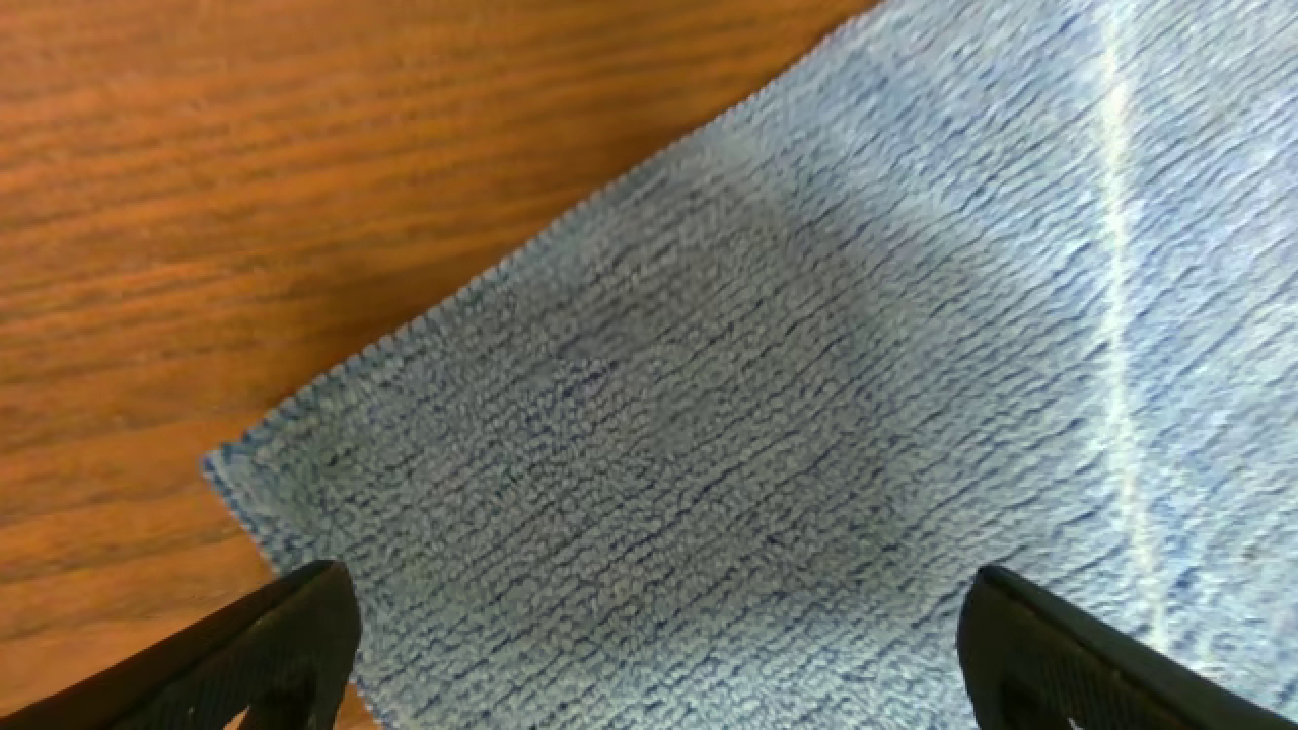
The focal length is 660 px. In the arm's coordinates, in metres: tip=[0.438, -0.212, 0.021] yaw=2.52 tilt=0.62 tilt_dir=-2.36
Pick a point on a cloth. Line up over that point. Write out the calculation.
Cloth: at (771, 406)
Where the gripper would land: (631, 569)
Offset right in the image ≈ 0.027 m
Offset up in the image ≈ 0.031 m
Image right, in the arm's axes = (cos(yaw), sin(yaw)) = (cos(2.52), sin(2.52)) = (-0.813, 0.582)
Image up, in the arm's axes = (-sin(yaw), cos(yaw)) = (-0.582, -0.813)
Move = offset right × image right + offset up × image up = 0.027 × (-0.813, 0.582) + 0.031 × (-0.582, -0.813) = (-0.040, -0.009) m
Target = tip + move = (0.438, -0.212) + (-0.040, -0.009) = (0.398, -0.221) m
Distance to move = √((-0.040)² + (-0.009)²) = 0.041 m
Lined up already (within 0.02 m)? 0.041 ≥ 0.02, so no
